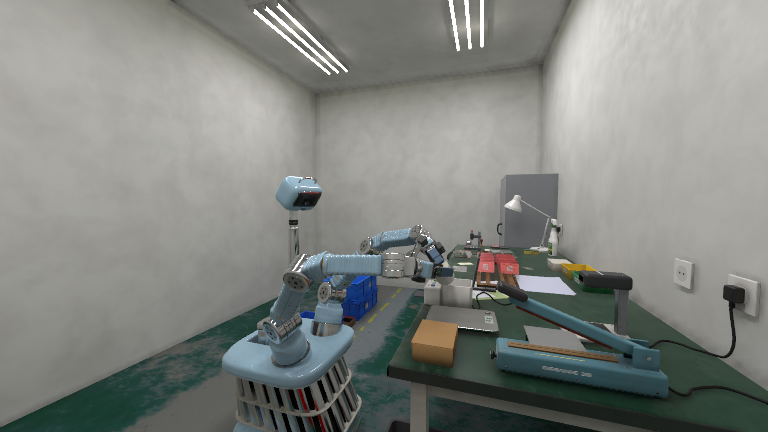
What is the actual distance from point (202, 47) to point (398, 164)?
2.345 m

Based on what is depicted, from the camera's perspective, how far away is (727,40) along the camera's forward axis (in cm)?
79.2

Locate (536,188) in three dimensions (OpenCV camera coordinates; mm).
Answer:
(1344, -242, 2583)

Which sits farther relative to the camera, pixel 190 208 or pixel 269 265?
pixel 269 265

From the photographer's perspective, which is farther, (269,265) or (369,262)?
(269,265)

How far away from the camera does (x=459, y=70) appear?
346.2 cm

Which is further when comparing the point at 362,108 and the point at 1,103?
the point at 362,108

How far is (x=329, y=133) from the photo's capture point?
4.175m

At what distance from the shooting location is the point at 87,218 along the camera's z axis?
71.23 inches

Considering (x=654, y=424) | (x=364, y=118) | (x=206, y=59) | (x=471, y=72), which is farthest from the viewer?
(x=364, y=118)

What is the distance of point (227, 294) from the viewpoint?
282.2 centimetres

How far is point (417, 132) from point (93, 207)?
3.143 meters

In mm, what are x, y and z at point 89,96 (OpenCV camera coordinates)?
(-1816, -737, 1807)

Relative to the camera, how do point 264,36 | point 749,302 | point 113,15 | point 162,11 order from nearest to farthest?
point 749,302
point 113,15
point 162,11
point 264,36

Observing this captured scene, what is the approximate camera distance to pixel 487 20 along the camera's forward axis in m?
2.437

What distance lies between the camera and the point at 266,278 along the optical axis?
131.19 inches

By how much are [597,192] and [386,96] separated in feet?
9.516

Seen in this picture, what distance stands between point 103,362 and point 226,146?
1862 mm

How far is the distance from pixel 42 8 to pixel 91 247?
1.355 m

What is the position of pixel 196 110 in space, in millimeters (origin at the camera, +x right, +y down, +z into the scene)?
(-1588, -894, 2481)

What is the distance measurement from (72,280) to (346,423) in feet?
6.006

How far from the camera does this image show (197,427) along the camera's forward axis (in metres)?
1.497

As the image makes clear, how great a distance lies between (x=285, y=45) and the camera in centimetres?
291.5
